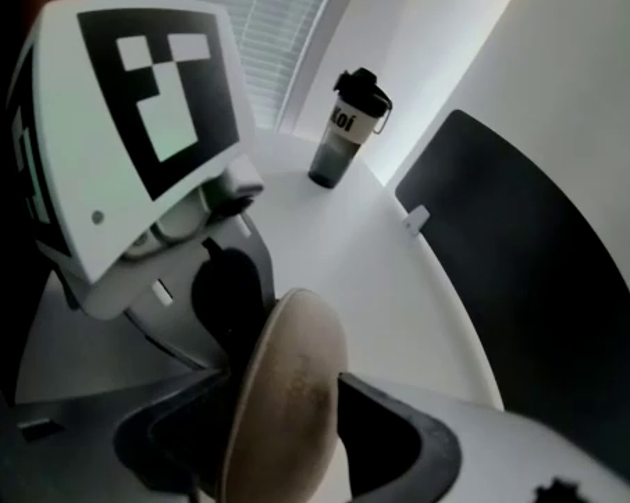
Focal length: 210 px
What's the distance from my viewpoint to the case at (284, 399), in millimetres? approximately 69 millimetres
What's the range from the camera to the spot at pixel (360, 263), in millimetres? approximately 327 millimetres
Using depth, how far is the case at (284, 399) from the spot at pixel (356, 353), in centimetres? approximately 17.9 centimetres
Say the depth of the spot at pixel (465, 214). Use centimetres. approximately 35.2 centimetres
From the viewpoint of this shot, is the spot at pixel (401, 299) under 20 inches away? yes
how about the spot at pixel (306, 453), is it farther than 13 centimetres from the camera no
